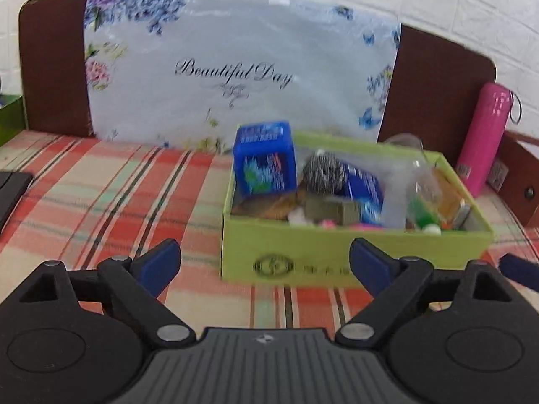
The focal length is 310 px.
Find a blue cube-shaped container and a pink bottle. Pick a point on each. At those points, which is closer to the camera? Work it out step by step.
Blue cube-shaped container: pixel (265, 167), depth ≈ 28.0 cm
Pink bottle: pixel (495, 98), depth ≈ 40.0 cm
Depths: 28.0 < 40.0
Answer: blue cube-shaped container
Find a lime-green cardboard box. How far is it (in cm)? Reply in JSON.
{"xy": [260, 250], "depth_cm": 25.6}
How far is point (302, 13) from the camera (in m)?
0.399
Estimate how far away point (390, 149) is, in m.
0.378
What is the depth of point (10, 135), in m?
0.446
